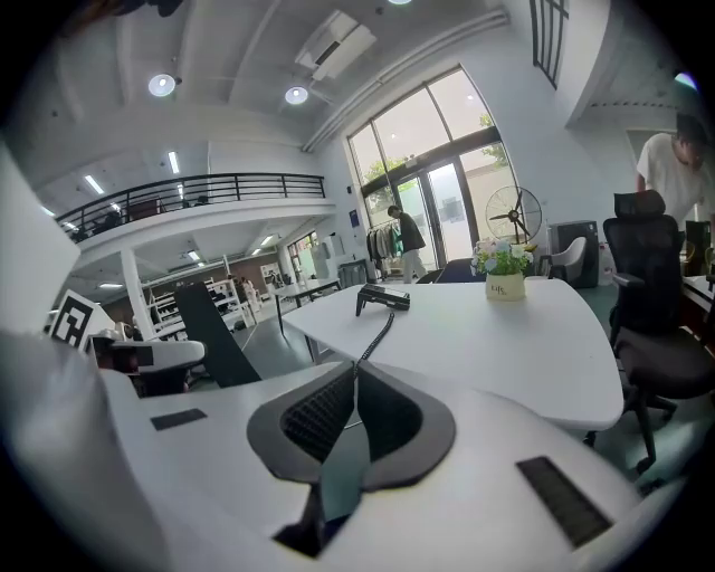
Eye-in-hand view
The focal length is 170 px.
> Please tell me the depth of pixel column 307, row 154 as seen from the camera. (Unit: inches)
181 inches.
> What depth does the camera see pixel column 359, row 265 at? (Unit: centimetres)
424 centimetres.
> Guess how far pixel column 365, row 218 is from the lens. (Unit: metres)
4.35 metres.
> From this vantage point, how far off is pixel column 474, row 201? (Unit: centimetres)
266 centimetres.
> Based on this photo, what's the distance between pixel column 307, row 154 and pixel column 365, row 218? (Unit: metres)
3.03 metres.
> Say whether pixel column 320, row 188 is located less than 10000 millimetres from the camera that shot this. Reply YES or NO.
YES.
